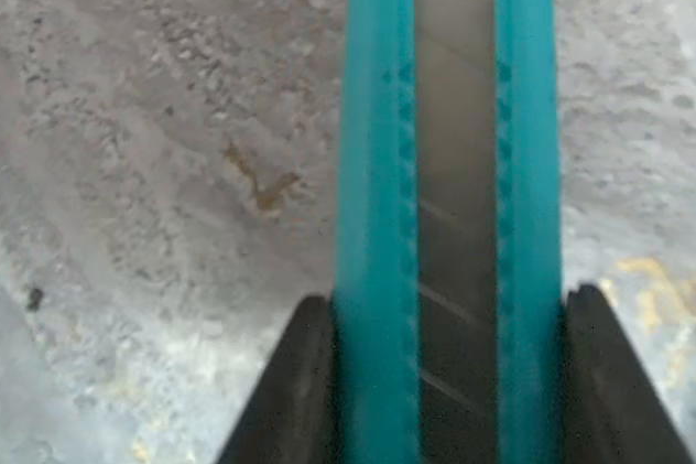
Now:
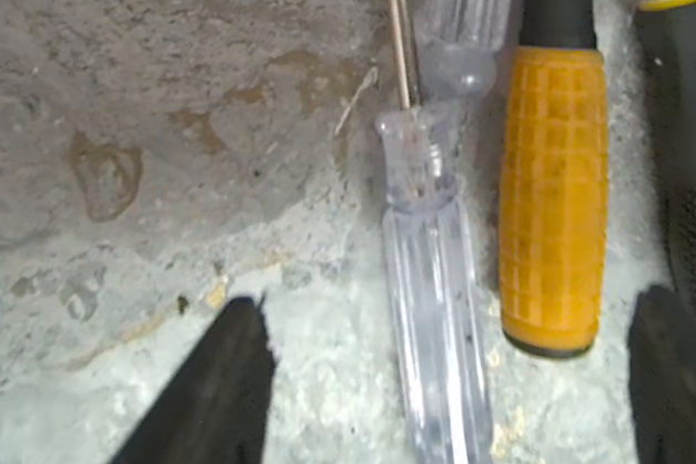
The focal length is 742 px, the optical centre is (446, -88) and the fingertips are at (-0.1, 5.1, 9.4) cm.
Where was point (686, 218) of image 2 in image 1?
out of view
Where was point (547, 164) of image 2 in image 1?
out of view
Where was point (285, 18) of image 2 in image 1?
[640, 219]
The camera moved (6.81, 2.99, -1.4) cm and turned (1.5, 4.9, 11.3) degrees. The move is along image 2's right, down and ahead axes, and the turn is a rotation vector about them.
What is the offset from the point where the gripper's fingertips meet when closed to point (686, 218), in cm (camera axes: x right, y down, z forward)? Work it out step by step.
In image 1: out of view, so can't triangulate
Depth ≈ 15.6 cm
Right of the camera ≈ 5.1 cm
Down from the camera ≈ 6.0 cm
From the fingertips = (right, down, depth) - fingertips = (5.1, 6.0, 15.6) - (-0.1, 5.1, 9.4) = (5.2, 0.9, 6.2) cm
Between the fingers? no
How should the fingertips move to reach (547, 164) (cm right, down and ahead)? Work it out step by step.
In image 1: out of view, so can't triangulate
Depth ≈ 14.5 cm
Right of the camera ≈ 2.0 cm
Down from the camera ≈ 4.6 cm
From the fingertips = (right, down, depth) - fingertips = (2.0, 4.6, 14.5) - (-0.1, 5.1, 9.4) = (2.1, -0.5, 5.1) cm
Between the fingers? no
